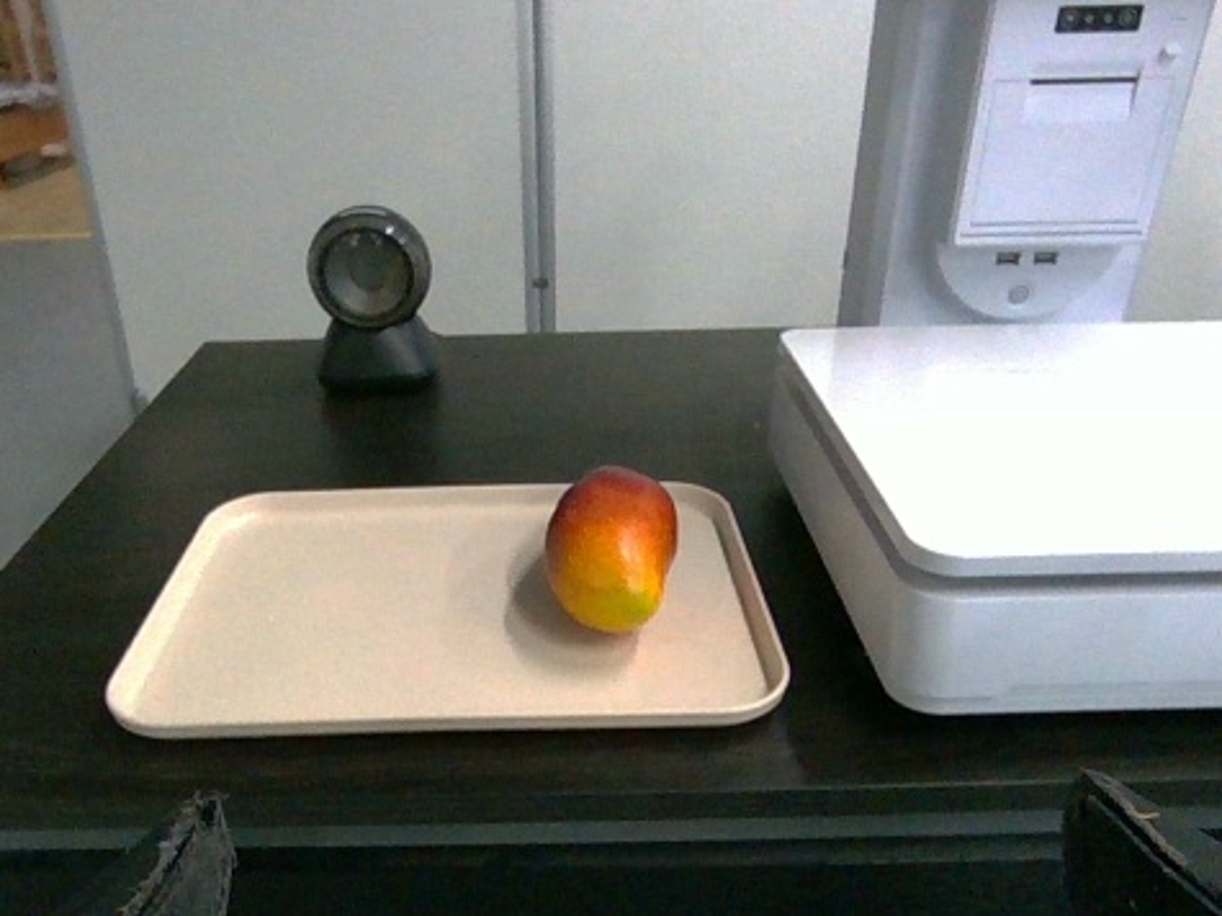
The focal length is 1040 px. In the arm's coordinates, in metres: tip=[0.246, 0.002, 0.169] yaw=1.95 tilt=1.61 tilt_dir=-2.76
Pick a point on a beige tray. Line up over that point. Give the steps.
Beige tray: at (366, 611)
Where the gripper would land: below the picture
Gap right in the picture ≈ -0.101 m
Gap up in the picture ≈ 0.375 m
Picture right, in the arm's axes = (cos(yaw), sin(yaw)) = (cos(1.95), sin(1.95)) = (-0.370, 0.929)
Picture up, in the arm's axes = (-sin(yaw), cos(yaw)) = (-0.929, -0.370)
Move = gap right × picture right + gap up × picture up = -0.101 × (-0.370, 0.929) + 0.375 × (-0.929, -0.370) = (-0.311, -0.233) m
Target = tip + move = (0.246, 0.002) + (-0.311, -0.233) = (-0.065, -0.231) m
Distance to move = √((-0.311)² + (-0.233)²) = 0.389 m
Lined up already (within 0.02 m)? 0.389 ≥ 0.02, so no
